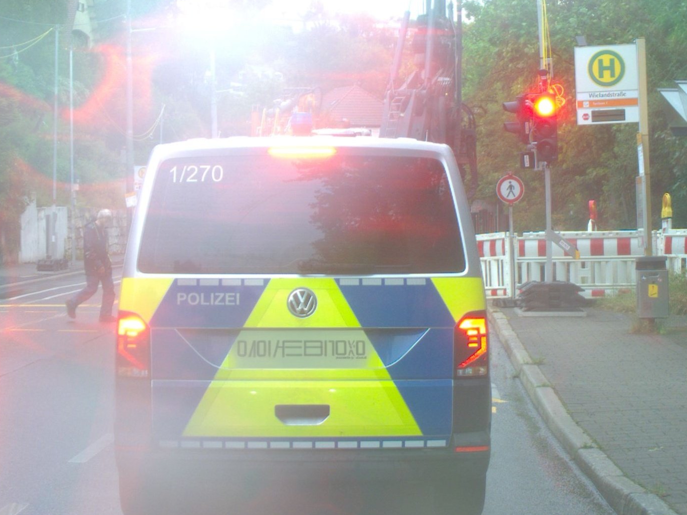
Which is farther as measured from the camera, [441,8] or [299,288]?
[441,8]

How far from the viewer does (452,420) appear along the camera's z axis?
7.90 meters

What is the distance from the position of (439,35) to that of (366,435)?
51328mm

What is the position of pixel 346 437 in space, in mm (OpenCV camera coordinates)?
(13, 825, 7894)

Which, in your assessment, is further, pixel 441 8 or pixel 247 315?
pixel 441 8

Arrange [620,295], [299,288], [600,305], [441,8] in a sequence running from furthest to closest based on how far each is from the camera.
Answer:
[441,8], [620,295], [600,305], [299,288]

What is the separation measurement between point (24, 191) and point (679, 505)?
3798cm

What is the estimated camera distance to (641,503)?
28.9ft

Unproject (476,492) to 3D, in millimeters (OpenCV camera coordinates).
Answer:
(613, 1078, 7892)

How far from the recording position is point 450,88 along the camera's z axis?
57727 millimetres

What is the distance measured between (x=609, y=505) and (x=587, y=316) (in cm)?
1369

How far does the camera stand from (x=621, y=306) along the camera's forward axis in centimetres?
2445

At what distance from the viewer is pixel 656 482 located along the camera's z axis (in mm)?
9688

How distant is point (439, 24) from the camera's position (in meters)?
58.6

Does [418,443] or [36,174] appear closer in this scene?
[418,443]

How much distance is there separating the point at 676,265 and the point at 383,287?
12.6 metres

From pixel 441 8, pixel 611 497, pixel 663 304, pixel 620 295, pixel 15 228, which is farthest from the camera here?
pixel 441 8

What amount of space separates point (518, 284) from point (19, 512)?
1915cm

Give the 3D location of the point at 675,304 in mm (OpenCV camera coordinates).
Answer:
(3812, 543, 19751)

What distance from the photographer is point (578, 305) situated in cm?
2310

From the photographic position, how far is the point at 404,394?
790 centimetres

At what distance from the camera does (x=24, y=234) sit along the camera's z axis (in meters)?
46.1

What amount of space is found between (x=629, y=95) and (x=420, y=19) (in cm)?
3901
